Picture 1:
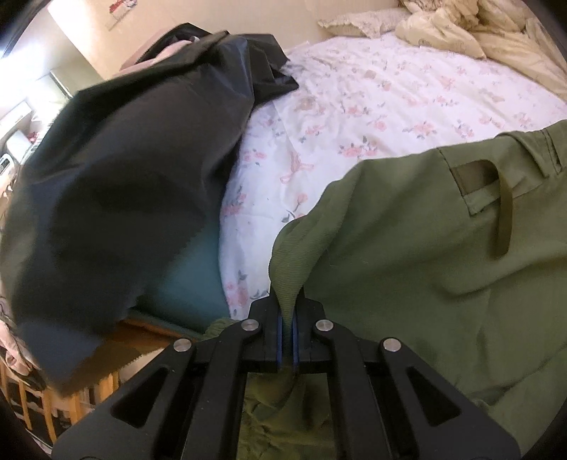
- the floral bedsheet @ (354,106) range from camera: 33 cm
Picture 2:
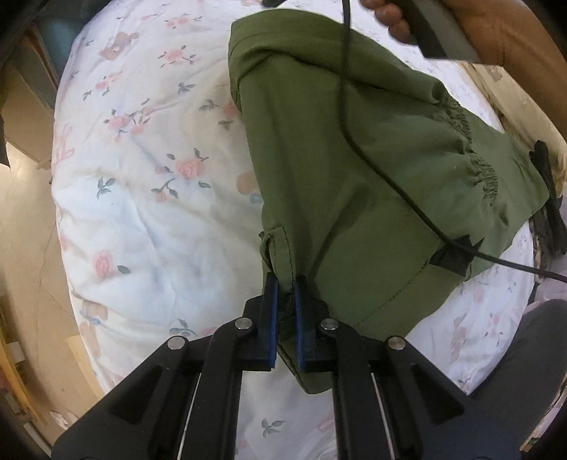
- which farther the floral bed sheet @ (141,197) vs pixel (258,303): the floral bed sheet @ (141,197)
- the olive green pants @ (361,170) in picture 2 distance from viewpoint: 15 cm
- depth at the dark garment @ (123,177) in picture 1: 12 cm
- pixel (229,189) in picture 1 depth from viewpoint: 27 cm
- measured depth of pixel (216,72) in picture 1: 36 cm
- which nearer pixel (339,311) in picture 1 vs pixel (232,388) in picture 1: pixel (232,388) in picture 1
